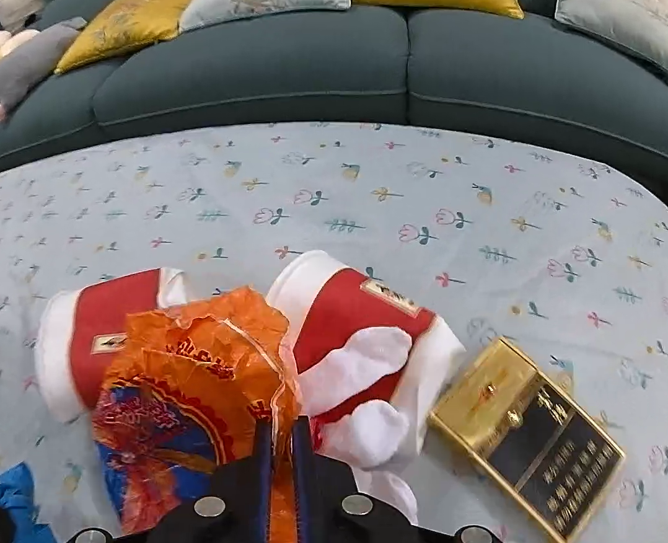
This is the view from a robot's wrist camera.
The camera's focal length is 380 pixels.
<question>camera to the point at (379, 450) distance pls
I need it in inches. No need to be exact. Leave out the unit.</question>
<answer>5</answer>
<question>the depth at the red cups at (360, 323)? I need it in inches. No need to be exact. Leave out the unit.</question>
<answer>6</answer>
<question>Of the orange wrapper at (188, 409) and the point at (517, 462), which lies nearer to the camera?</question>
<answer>orange wrapper at (188, 409)</answer>
